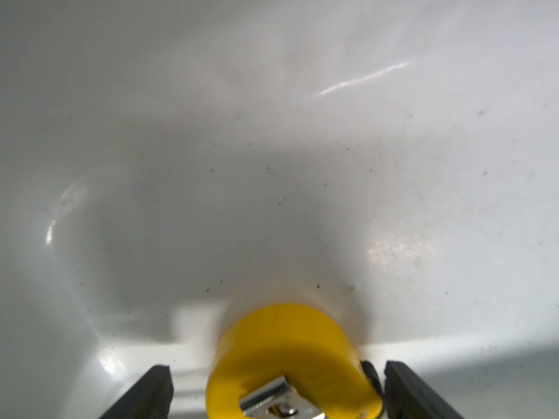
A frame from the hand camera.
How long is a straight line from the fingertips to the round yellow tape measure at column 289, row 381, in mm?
11 millimetres
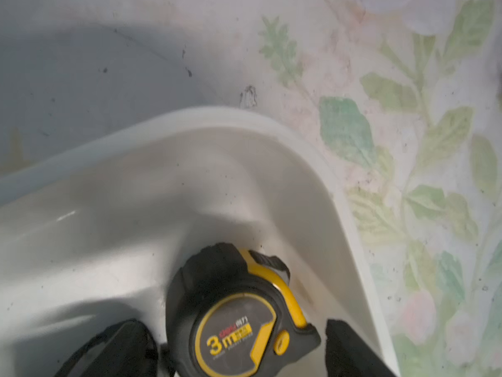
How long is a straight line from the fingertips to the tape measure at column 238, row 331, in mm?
28 millimetres
